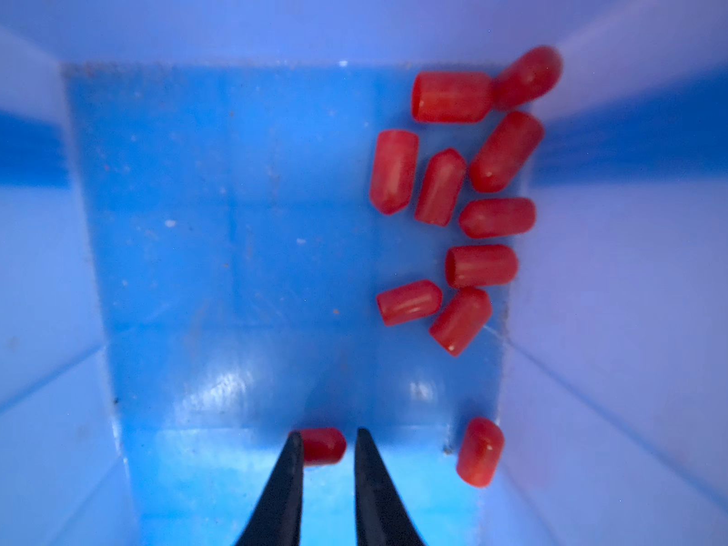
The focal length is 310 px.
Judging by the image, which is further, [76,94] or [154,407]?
[154,407]

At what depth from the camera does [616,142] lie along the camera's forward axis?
0.228 ft

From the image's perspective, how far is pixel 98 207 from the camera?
0.263 feet

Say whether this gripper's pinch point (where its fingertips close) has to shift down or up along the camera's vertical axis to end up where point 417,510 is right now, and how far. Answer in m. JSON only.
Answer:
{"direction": "down", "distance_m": 0.030}

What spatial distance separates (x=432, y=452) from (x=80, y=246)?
0.126m

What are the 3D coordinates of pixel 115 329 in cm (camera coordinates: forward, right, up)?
(8.8, -7.8, -1.6)

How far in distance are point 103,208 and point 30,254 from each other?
0.068ft

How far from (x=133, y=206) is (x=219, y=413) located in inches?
2.61

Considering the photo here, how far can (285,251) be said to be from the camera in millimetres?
89

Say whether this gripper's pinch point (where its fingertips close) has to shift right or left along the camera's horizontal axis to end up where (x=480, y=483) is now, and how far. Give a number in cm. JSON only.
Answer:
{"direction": "right", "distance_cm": 4.7}

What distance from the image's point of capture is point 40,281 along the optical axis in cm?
6.8

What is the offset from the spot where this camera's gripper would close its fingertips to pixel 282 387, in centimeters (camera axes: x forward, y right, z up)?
(0.3, -1.8, 1.5)

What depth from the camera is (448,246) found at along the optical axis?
0.095 metres

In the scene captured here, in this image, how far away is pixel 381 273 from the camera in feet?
0.309

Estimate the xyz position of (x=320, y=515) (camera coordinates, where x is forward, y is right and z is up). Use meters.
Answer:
(0.110, -0.016, -0.082)

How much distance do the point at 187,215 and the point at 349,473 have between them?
96mm

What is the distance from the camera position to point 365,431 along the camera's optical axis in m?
0.100

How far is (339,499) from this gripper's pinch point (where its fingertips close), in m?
0.029

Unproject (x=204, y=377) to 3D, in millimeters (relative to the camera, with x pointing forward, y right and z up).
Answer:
(94, -52, -32)

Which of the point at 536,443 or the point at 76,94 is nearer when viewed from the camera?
the point at 76,94

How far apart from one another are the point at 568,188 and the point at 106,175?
123mm

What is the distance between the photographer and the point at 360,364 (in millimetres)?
99

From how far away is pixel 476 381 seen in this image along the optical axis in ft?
0.345

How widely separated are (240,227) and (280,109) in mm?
32
